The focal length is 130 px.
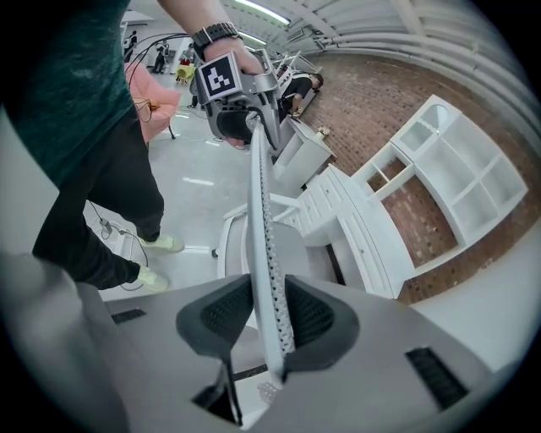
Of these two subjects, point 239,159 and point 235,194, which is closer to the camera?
point 235,194

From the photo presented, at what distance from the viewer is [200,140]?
4.889ft

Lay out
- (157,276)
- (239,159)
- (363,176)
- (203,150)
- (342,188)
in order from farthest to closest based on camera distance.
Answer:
(239,159)
(203,150)
(363,176)
(342,188)
(157,276)

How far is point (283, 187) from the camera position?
1793 mm

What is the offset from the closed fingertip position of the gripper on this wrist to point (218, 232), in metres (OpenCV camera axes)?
(-0.402, 0.107, 0.863)

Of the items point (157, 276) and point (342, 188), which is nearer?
point (157, 276)

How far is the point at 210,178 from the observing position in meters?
1.228

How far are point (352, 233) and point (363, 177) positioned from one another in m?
0.748

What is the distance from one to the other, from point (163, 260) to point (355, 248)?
122.5cm

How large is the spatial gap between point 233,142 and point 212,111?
0.204 feet

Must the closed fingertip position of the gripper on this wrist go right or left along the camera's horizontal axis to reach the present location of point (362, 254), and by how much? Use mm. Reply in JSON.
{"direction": "right", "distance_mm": 552}

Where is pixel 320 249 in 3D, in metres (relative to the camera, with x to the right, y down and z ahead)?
(0.620, 0.450, 1.461)

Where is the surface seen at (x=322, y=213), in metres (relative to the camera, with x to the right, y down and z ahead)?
(0.409, 0.005, 0.949)

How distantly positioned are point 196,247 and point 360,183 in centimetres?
161.2

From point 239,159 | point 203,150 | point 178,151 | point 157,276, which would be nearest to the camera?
point 157,276

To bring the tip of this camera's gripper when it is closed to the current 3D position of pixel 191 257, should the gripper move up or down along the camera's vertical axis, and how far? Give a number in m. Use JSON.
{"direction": "down", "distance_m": 0.253}

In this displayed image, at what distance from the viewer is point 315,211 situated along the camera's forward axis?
3.325 ft

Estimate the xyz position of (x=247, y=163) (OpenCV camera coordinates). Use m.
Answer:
(-0.310, -0.676, 1.670)

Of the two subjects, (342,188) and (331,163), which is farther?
(331,163)

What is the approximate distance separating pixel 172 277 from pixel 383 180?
197.1 centimetres

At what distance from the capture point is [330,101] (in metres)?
1.675

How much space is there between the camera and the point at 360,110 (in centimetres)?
122.9

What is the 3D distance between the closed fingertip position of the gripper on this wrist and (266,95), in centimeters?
26.5

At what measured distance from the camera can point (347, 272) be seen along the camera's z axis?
121.6cm

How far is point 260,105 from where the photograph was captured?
175 millimetres

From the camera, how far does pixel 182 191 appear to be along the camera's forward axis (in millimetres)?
994

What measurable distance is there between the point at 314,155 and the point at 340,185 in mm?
865
